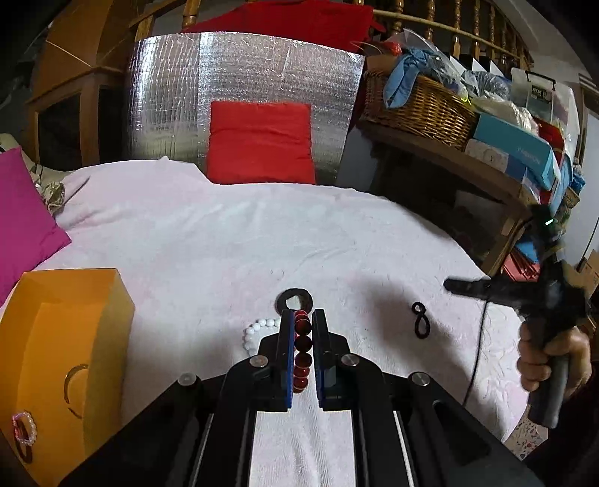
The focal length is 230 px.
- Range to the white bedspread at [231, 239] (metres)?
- Approximately 0.385 metres.
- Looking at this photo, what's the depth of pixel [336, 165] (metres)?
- Somewhere near 1.038 metres.
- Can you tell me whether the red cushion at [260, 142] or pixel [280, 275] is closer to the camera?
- Pixel [280, 275], I think.
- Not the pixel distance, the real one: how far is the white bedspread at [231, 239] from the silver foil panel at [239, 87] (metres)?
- Around 0.753 metres, point to point.
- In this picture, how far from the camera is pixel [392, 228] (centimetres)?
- Close to 53.8 centimetres.
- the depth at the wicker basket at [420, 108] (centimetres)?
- Estimated at 55.7 centimetres.
